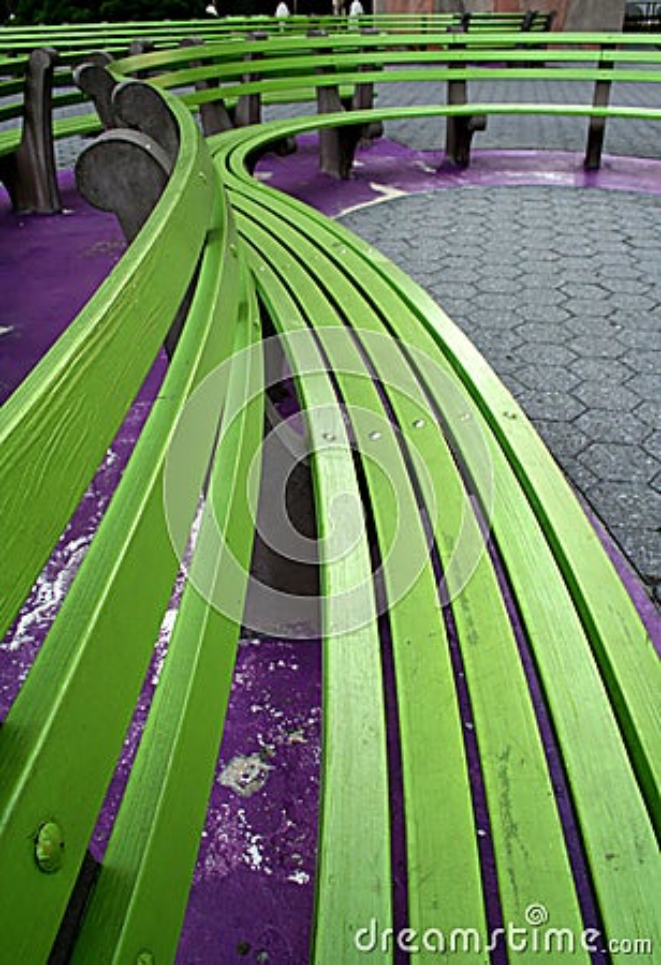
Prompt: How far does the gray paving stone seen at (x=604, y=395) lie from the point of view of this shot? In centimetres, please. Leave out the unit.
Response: 404

